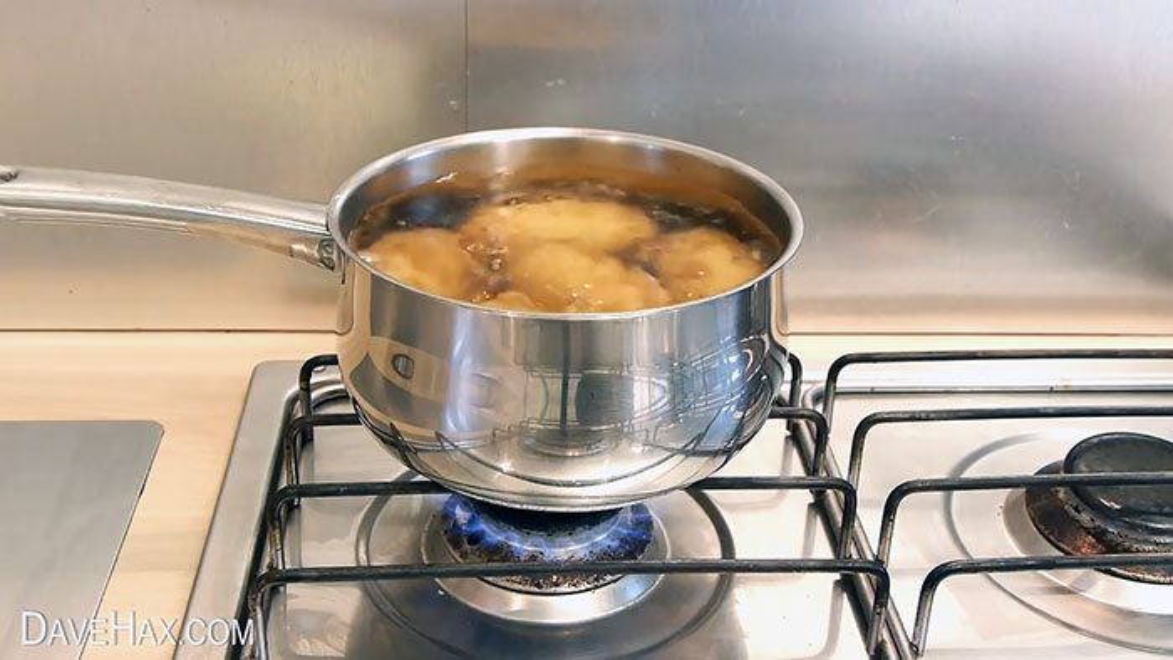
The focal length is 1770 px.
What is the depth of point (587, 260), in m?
0.69
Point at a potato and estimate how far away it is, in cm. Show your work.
Position in the image: (557, 226)
Edges: (459, 230), (654, 223)
Span in pixels = sqrt((654 - 459)^2 + (230 - 223)^2) = 195 px
True span ≈ 7.9 cm
Distance = focal length * true span / span in pixels = 1770 * 7.9 / 195 = 71.7 cm
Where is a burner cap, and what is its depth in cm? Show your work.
Position in the image: (543, 540)
Edges: (443, 535), (647, 545)
Span in pixels = sqrt((647 - 443)^2 + (545 - 535)^2) = 204 px
True span ≈ 8.2 cm
Distance = focal length * true span / span in pixels = 1770 * 8.2 / 204 = 71.1 cm
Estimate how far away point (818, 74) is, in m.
0.83
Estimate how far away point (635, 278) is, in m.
0.68
